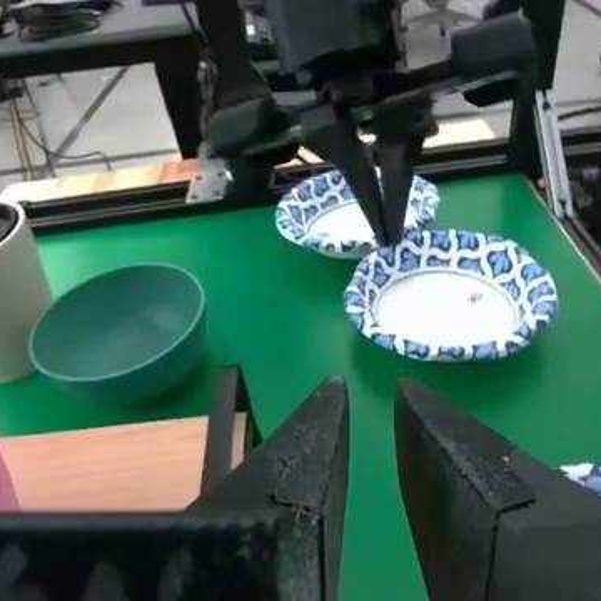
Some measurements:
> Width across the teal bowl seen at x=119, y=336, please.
6 inches
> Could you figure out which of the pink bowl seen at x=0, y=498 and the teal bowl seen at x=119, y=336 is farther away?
The teal bowl
